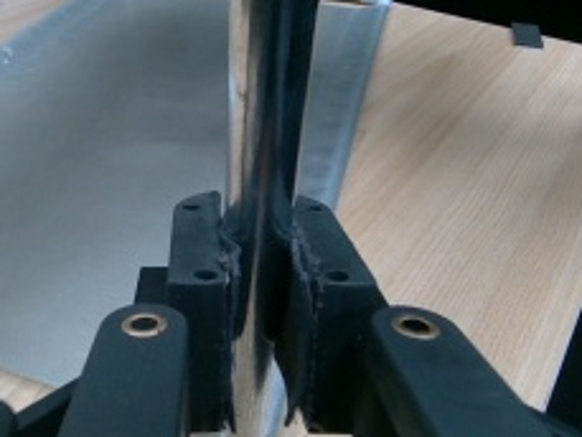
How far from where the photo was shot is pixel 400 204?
0.30 metres

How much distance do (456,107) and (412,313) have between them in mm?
331

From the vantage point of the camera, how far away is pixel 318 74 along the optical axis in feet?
1.34

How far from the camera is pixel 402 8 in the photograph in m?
0.53

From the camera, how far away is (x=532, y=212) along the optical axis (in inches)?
12.00

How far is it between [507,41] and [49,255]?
40.6 cm

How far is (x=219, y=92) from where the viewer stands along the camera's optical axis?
374 mm

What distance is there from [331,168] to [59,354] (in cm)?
17.9

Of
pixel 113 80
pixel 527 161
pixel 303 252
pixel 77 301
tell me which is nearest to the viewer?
pixel 303 252

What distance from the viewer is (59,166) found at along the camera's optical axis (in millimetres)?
292

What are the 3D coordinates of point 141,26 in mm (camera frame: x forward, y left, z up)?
(452, 127, 163)

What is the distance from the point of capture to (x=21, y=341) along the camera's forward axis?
0.20 metres

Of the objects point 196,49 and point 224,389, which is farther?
point 196,49

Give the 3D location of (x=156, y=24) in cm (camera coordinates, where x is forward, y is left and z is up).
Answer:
(46.1, 11.6, 16.8)

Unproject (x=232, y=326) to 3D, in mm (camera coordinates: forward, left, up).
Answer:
(87, 9, -17)

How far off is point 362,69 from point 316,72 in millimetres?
34

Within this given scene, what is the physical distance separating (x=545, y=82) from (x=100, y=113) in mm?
314

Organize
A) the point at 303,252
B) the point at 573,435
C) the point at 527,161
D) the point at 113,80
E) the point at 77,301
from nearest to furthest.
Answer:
the point at 573,435, the point at 303,252, the point at 77,301, the point at 527,161, the point at 113,80

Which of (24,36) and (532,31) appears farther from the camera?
(532,31)

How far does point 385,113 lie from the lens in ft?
1.22

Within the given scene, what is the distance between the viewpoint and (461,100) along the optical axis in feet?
1.29

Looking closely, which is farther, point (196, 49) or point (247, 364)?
point (196, 49)
